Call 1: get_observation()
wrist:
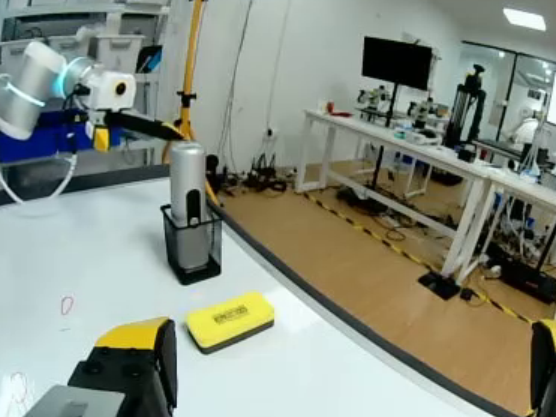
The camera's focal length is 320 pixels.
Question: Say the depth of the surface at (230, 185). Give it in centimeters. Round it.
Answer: About 284 centimetres from the camera.

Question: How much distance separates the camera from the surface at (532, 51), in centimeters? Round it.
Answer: The camera is 353 centimetres from the surface at (532, 51).

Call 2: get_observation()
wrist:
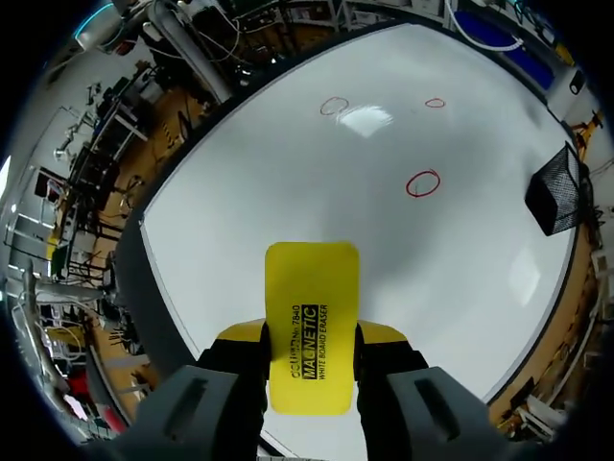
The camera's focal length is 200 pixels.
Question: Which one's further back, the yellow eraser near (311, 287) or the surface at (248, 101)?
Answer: That's the surface at (248, 101).

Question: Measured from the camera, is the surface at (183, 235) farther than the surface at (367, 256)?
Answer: Yes.

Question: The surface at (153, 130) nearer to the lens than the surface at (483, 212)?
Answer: No.

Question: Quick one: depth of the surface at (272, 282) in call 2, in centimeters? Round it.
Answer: About 9 centimetres.

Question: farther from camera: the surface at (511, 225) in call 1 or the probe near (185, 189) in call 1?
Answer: I'd go with the surface at (511, 225) in call 1.

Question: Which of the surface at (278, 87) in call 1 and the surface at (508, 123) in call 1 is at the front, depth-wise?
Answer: Going with the surface at (278, 87) in call 1.

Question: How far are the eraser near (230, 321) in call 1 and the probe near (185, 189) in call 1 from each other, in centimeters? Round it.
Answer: That's roughly 18 centimetres.

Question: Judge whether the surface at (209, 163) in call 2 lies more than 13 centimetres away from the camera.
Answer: Yes.

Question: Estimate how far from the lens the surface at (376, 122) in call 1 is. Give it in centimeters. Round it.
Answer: Estimated at 286 centimetres.

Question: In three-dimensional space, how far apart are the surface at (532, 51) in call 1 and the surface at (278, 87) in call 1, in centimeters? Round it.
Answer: Somewhere around 448 centimetres.

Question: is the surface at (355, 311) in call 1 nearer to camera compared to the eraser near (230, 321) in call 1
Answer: No.

